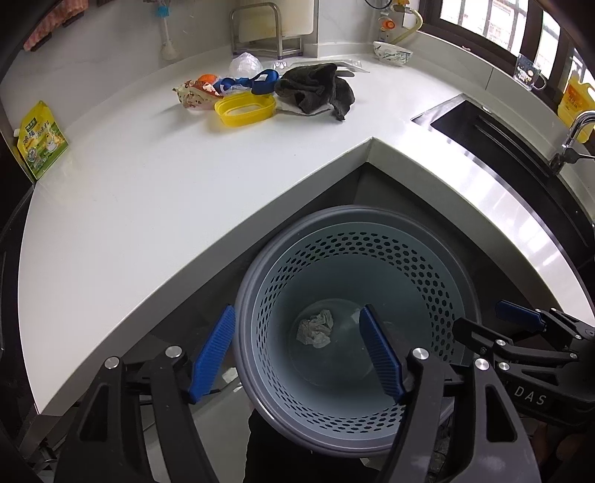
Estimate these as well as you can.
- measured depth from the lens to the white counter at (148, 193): 17.7 centimetres
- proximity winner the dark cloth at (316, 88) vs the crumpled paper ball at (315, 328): the dark cloth
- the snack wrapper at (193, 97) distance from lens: 23.1 centimetres
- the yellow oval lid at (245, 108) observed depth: 25.3 centimetres
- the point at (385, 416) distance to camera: 19.9 centimetres
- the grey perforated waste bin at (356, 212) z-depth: 24.5 centimetres
